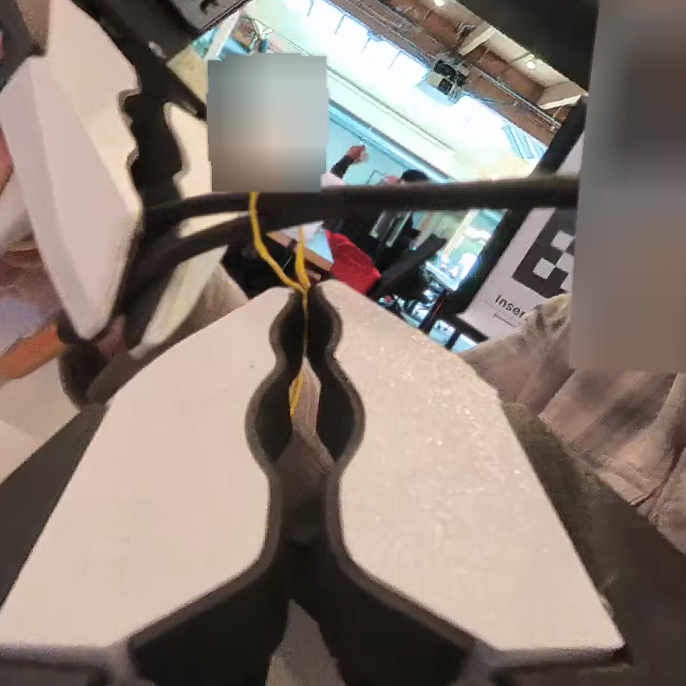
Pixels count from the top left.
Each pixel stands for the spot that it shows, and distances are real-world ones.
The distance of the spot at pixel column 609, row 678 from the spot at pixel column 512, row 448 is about 31mm.
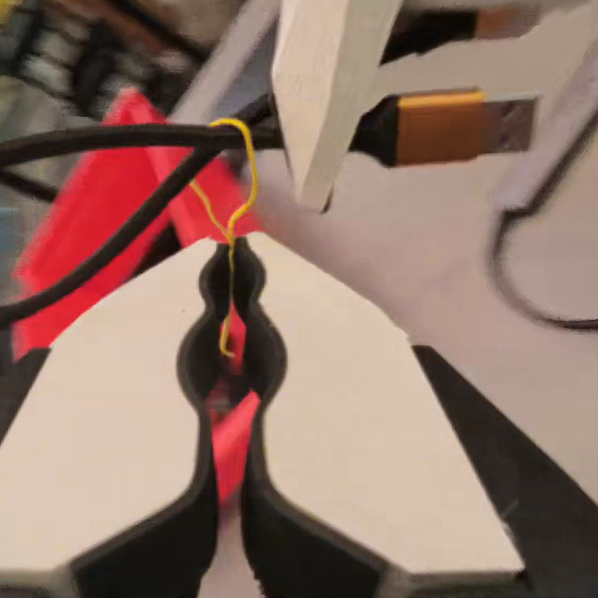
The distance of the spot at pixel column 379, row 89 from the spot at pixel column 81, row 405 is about 370mm.
